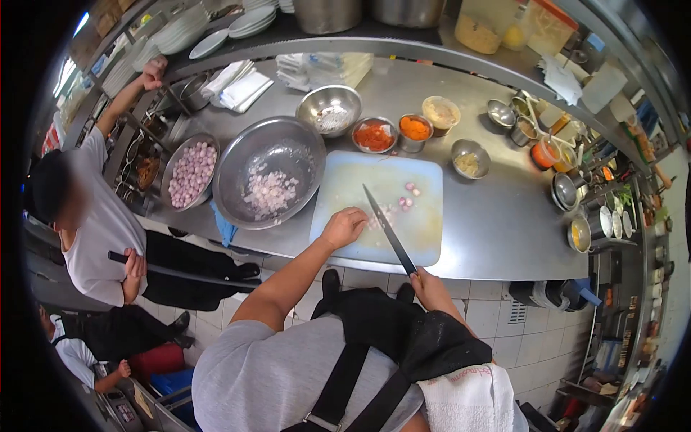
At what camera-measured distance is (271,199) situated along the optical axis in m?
0.678

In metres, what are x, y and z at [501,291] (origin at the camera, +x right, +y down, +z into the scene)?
(1.050, 0.614, 1.411)

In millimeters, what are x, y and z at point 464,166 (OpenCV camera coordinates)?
(348, -162, 723)

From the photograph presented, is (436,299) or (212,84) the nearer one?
(436,299)

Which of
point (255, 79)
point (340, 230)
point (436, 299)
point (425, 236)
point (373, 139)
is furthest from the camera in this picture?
point (255, 79)

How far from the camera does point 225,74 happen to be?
78.1 cm

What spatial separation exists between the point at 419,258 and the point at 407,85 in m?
0.997

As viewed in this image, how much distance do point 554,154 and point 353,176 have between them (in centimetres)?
93.9

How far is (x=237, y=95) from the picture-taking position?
2.578ft

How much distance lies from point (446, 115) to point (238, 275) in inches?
63.31

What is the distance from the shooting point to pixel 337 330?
9.70 inches

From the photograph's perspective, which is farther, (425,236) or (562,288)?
(562,288)

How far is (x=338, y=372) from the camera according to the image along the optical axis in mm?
177

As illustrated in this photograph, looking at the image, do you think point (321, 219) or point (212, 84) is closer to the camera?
point (321, 219)

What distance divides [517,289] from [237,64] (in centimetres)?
244.1

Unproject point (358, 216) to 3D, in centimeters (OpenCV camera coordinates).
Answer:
(-2.0, 1.0, 58.1)

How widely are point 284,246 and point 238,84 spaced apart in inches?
31.82

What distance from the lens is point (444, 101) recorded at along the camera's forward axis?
28.78 inches

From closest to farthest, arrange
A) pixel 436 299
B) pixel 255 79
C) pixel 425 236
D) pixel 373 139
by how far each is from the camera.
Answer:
pixel 436 299
pixel 425 236
pixel 373 139
pixel 255 79

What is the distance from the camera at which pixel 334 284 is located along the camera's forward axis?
1362 millimetres

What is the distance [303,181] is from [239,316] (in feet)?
1.634

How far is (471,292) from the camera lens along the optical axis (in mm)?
1404

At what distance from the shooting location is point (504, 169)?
0.731 m
